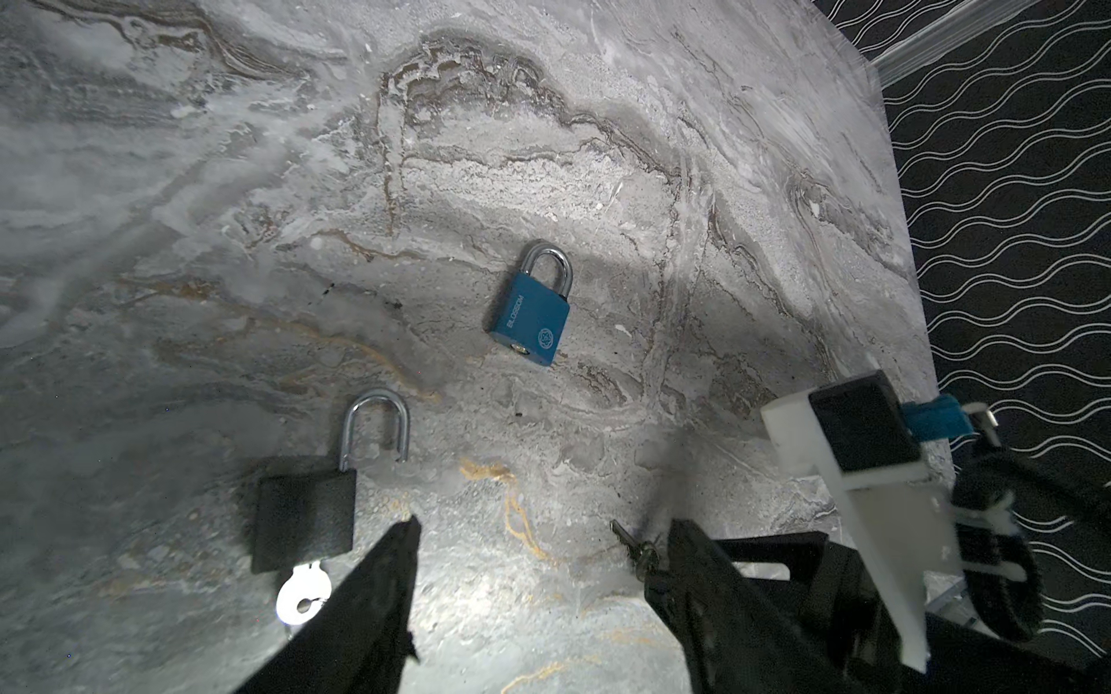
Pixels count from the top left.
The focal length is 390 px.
If the picture were rotated 270 degrees clockwise, would the black padlock seen at <304, 519> appear above or below the blue padlock seen at <533, 315>?
1) above
2) below

2

Imagine showing someone this image flipped left-to-right; which object would they see farther left, the silver key seen at <301, 594> or the blue padlock seen at <533, 315>?
1) the silver key
2) the blue padlock

2

